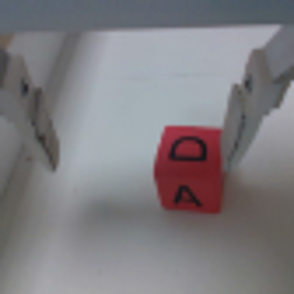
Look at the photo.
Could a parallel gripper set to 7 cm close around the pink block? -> Yes.
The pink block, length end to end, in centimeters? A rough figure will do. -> Approximately 4 cm.
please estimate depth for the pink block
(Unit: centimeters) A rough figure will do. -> Approximately 18 cm.
